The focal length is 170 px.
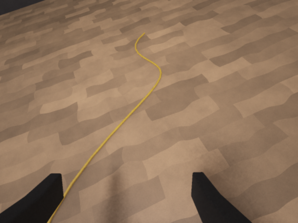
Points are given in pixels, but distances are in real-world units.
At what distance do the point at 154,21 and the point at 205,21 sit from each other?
0.376 ft

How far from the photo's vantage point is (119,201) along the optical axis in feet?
0.598

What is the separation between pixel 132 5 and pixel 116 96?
33.2cm

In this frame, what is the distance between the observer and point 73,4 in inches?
21.62

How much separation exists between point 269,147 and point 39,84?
1.275 ft

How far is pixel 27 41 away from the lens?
0.450 meters

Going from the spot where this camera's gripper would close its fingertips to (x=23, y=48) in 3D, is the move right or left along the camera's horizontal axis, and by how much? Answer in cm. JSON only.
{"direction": "left", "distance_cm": 30.7}

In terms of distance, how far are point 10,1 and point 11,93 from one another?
1.641ft

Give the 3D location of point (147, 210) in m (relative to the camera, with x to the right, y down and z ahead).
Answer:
(-0.002, 0.103, 0.172)

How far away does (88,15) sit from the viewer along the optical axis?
0.481 meters

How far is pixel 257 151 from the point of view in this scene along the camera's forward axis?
0.616 feet

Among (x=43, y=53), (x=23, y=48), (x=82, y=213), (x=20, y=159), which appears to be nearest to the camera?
(x=82, y=213)

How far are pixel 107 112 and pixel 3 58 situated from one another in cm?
36.5

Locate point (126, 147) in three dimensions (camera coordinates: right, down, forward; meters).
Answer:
(-0.029, 0.046, 0.219)

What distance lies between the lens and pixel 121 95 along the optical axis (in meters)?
0.274

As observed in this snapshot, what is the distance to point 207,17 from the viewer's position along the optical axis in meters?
0.366

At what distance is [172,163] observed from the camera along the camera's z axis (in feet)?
0.644

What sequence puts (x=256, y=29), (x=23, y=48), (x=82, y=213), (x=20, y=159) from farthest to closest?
(x=23, y=48)
(x=256, y=29)
(x=20, y=159)
(x=82, y=213)

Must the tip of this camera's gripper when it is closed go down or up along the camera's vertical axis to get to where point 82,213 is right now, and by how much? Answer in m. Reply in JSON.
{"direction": "down", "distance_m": 0.059}

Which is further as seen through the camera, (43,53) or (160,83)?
(43,53)

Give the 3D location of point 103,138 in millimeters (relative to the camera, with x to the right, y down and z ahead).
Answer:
(-63, 38, 232)

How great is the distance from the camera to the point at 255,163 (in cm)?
18.1

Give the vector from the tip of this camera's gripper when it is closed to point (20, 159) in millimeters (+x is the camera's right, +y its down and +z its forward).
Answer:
(-166, 16, 118)

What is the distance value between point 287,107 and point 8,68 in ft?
1.756

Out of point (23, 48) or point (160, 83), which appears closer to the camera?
point (160, 83)

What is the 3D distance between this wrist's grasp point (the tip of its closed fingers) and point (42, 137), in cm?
19.8
